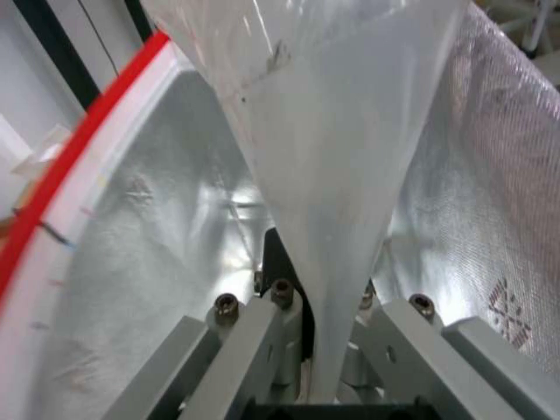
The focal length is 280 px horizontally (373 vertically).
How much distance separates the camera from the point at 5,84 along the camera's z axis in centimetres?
61.5

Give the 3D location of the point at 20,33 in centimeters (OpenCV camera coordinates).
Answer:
(-62.7, -31.3, 66.7)

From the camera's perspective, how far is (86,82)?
27.61 inches

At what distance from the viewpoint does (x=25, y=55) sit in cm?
67.1

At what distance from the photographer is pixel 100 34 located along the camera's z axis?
2.700 feet

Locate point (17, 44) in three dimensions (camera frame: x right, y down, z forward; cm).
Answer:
(-62.5, -29.0, 65.8)

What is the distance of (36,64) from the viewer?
2.284ft

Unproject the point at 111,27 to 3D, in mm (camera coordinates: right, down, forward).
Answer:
(-544, -433, 885)

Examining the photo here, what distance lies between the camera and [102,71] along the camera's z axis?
81.0cm

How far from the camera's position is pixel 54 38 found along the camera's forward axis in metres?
0.649

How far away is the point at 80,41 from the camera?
0.741 meters

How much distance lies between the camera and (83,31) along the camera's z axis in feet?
2.485
